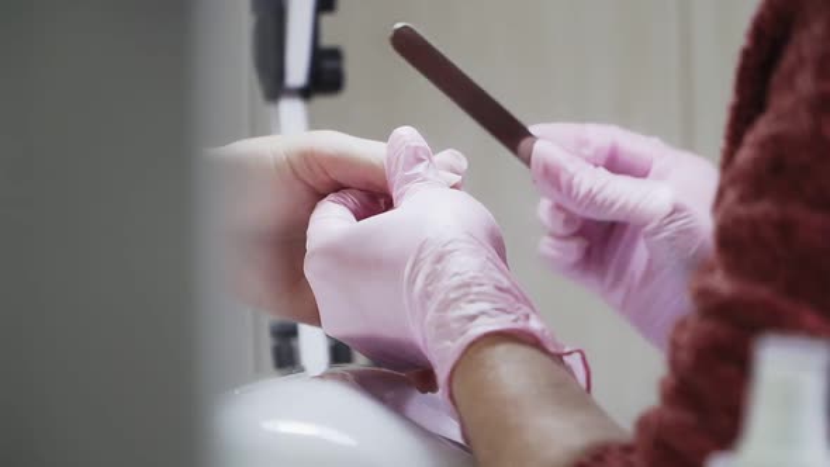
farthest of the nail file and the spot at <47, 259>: the nail file
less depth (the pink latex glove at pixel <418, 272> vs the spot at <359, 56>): the pink latex glove at pixel <418, 272>
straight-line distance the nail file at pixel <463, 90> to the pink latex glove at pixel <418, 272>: 10.8 cm
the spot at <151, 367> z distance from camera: 36.6 cm
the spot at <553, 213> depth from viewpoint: 73.7 cm
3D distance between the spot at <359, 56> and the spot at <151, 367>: 46.3 cm
